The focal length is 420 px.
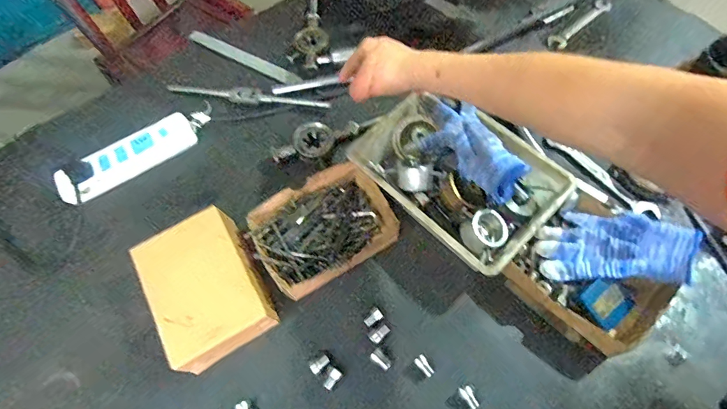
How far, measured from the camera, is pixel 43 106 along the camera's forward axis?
1544 millimetres

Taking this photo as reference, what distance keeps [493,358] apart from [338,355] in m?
0.183

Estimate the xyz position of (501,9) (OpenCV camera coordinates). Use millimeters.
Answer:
(239, -337, 719)

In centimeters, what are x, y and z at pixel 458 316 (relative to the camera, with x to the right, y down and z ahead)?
(11.7, 13.9, 51.3)

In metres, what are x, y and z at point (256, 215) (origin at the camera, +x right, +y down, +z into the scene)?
(-0.143, 0.015, 0.554)

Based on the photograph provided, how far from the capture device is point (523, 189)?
1.815 ft

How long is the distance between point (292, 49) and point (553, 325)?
596mm

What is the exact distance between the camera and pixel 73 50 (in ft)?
5.095

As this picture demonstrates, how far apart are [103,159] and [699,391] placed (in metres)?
0.827

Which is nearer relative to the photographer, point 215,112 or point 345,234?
point 345,234

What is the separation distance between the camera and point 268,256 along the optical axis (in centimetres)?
51.8

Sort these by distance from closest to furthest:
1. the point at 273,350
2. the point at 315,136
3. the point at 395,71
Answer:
1. the point at 395,71
2. the point at 273,350
3. the point at 315,136

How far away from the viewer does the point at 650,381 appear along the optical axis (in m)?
0.465

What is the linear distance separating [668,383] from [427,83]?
0.425 meters

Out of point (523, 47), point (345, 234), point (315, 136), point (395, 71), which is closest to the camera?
point (395, 71)

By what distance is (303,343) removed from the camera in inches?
19.70

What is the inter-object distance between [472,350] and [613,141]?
0.976 ft

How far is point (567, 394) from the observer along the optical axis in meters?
0.466

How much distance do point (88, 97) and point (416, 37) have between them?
1.424 meters

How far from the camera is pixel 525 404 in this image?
1.514 ft

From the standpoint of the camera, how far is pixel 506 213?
544 millimetres

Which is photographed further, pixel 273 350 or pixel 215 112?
pixel 215 112
